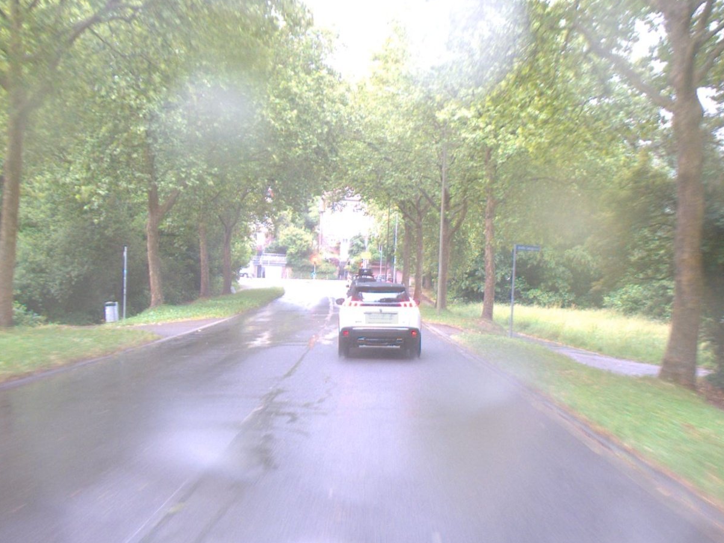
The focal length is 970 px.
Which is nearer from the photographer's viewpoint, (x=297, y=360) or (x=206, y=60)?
(x=297, y=360)

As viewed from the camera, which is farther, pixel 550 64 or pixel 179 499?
pixel 550 64

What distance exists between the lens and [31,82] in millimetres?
26604

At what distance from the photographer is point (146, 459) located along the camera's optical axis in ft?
27.3

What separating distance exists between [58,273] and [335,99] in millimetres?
15552

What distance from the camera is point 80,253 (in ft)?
155

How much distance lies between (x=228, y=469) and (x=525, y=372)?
342 inches

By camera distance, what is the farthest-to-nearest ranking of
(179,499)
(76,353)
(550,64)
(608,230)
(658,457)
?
1. (608,230)
2. (550,64)
3. (76,353)
4. (658,457)
5. (179,499)

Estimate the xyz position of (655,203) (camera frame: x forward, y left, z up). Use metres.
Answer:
(26.88, -8.23, 1.83)

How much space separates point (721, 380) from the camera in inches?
1069

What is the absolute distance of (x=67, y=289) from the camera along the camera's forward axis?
47.4 m

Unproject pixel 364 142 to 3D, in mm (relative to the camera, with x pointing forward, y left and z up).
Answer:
(52123, -147, 6588)

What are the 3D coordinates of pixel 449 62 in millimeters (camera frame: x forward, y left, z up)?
(21753, -1973, 4444)

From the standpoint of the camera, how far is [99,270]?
48257 mm

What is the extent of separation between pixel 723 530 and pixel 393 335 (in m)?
13.7

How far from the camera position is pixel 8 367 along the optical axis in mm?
14992

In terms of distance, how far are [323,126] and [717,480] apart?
115 ft

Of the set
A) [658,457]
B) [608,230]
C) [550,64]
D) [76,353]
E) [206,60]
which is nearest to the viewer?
[658,457]

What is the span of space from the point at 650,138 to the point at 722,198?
2799 mm

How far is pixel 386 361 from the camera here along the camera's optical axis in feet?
63.9

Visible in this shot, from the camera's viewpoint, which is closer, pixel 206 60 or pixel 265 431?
pixel 265 431

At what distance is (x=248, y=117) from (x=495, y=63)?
1976 centimetres

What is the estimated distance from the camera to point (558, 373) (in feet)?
51.7
